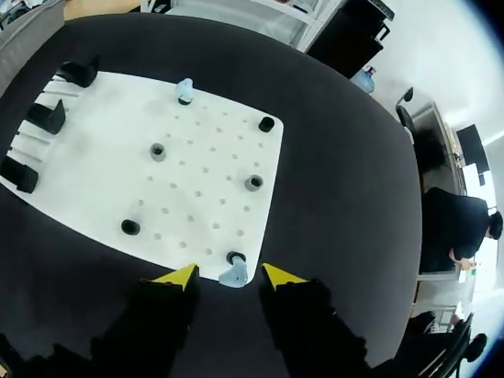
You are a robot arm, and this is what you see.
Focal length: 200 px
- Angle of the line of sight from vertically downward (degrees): 26
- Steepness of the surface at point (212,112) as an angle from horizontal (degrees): 1
